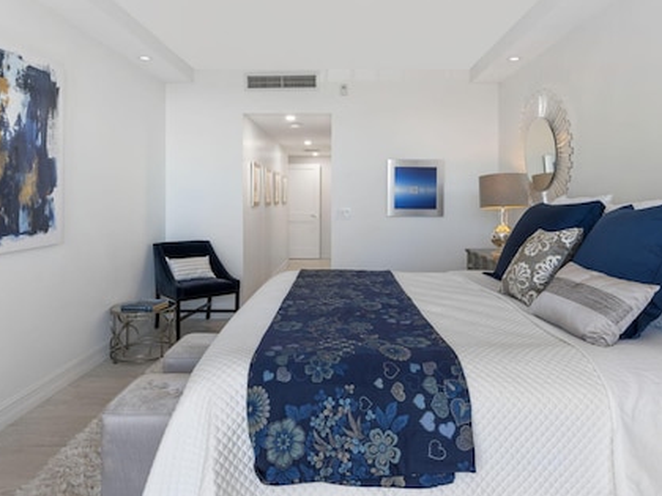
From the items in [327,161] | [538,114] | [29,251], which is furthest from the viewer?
[327,161]

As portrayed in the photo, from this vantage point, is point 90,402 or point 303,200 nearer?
point 90,402

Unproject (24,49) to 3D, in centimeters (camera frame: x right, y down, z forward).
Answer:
(-172, -113, 272)

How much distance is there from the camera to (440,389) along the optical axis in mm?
1259

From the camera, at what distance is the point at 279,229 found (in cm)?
828

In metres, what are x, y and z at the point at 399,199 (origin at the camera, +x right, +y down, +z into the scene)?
(0.72, -0.51, 4.85)

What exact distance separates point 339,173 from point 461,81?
5.15 feet

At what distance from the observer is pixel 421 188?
4.83 m

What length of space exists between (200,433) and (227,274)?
355 centimetres

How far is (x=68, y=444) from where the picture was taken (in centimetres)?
241

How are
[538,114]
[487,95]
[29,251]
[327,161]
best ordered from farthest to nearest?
1. [327,161]
2. [487,95]
3. [538,114]
4. [29,251]

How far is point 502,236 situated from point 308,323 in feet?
9.28

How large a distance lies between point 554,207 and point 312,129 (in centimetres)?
449

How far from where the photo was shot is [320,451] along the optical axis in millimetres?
1243

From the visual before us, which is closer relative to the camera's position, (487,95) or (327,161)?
(487,95)

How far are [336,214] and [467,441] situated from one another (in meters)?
3.84

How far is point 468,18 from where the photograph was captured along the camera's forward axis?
3.21 m

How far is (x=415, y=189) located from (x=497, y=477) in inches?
150

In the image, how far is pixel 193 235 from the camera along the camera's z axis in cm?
497

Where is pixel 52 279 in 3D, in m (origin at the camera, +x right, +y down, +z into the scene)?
(-1.76, 0.19, 3.11)

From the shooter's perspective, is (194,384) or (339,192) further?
(339,192)

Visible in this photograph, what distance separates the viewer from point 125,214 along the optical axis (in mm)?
4048

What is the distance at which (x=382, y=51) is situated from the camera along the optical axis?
3943mm
